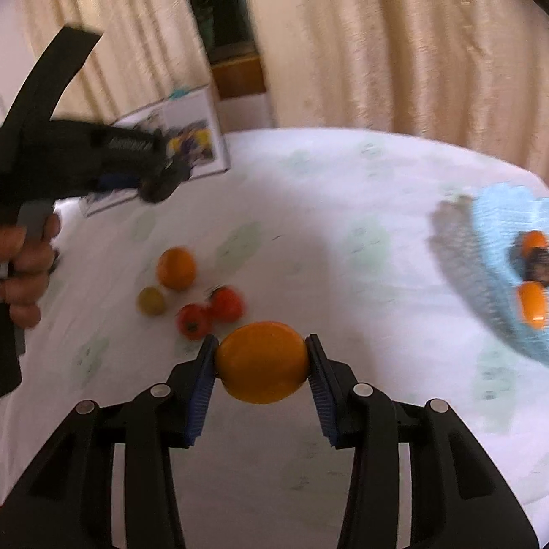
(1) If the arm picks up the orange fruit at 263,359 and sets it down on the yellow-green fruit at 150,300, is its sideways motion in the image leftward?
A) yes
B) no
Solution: A)
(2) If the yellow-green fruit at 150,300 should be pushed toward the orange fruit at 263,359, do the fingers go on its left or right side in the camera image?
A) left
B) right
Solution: A)
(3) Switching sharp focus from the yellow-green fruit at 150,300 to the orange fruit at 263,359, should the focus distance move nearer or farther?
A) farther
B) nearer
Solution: B)
